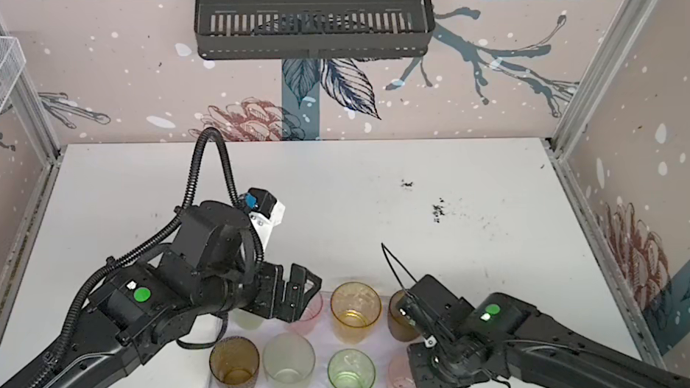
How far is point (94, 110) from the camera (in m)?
1.20
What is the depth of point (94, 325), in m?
0.48
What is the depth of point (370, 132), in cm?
124.8
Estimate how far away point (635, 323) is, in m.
1.00
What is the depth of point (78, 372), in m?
0.45
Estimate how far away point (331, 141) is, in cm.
124.9
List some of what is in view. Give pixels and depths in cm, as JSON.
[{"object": "yellow faceted glass", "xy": [353, 309], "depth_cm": 94.1}, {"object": "pink faceted glass", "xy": [316, 308], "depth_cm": 88.0}, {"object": "small bright green glass", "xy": [351, 372], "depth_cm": 87.4}, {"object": "tall pale green glass", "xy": [288, 358], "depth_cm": 81.6}, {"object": "olive amber textured glass", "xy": [235, 364], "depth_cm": 85.4}, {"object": "pale green short glass", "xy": [245, 319], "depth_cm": 93.9}]
